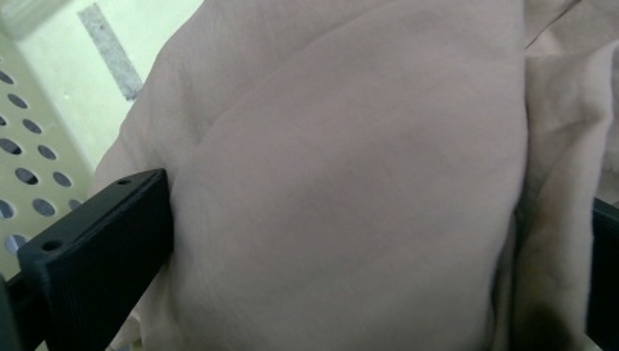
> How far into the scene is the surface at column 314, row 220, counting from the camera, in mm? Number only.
68
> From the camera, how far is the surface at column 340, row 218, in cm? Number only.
6.7
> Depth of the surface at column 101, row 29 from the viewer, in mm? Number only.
181
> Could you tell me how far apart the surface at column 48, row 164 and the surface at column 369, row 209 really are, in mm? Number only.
153
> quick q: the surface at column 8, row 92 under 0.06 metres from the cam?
no
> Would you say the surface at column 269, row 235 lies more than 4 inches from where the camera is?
no
